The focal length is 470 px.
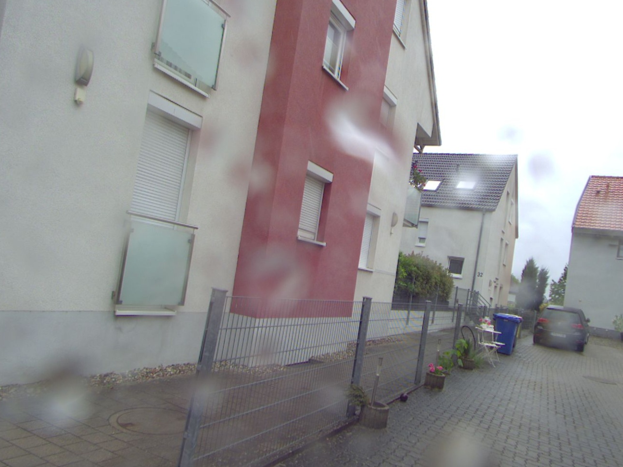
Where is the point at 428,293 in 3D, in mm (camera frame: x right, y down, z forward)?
(4191, 2059, 16688)

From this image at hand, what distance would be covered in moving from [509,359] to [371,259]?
180 inches

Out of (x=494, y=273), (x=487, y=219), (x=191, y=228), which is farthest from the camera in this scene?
(x=494, y=273)

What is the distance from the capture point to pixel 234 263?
7370mm

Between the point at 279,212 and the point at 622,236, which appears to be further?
the point at 622,236

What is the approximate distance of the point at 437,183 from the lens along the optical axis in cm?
2815

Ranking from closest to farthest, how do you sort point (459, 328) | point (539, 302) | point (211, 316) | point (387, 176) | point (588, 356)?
point (211, 316) < point (459, 328) < point (387, 176) < point (588, 356) < point (539, 302)

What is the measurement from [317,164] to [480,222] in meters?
18.6

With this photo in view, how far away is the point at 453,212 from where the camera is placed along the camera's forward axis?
2545 centimetres

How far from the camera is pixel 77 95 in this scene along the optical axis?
5093mm

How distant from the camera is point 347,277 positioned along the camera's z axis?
958cm

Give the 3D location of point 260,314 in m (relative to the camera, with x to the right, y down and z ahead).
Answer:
(-0.76, 1.18, 7.18)

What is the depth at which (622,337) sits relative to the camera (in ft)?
80.1

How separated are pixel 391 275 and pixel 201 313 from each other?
7178mm

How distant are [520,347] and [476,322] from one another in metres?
5.48

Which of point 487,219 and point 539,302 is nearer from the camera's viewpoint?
point 487,219

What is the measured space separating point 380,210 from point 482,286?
14542mm

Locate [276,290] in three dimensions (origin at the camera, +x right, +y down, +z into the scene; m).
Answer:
(-0.54, 0.86, 7.48)

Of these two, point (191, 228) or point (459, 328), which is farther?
point (459, 328)

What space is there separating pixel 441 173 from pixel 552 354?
15.0 metres

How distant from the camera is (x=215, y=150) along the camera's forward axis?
6837 mm

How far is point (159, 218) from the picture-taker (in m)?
6.33

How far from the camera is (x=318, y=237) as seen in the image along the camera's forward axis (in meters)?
8.70
